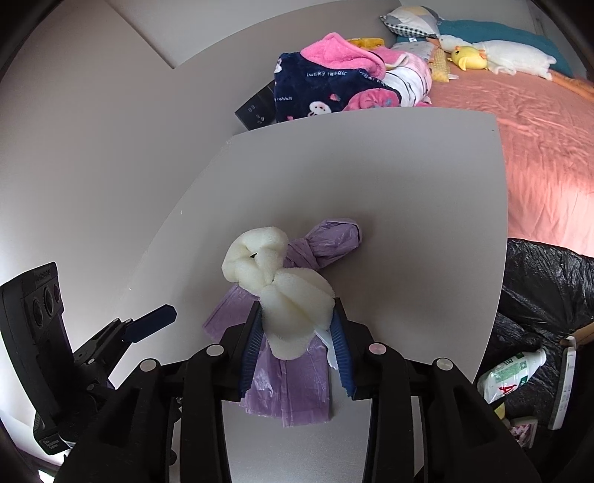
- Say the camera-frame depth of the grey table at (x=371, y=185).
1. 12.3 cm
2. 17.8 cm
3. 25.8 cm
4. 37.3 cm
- 2
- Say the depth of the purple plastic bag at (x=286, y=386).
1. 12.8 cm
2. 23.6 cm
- 1
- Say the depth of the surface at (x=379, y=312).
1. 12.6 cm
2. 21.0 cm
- 1
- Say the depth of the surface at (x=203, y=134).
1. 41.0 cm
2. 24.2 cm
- 1
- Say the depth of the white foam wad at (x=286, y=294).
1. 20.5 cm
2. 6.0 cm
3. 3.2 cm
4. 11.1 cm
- 4
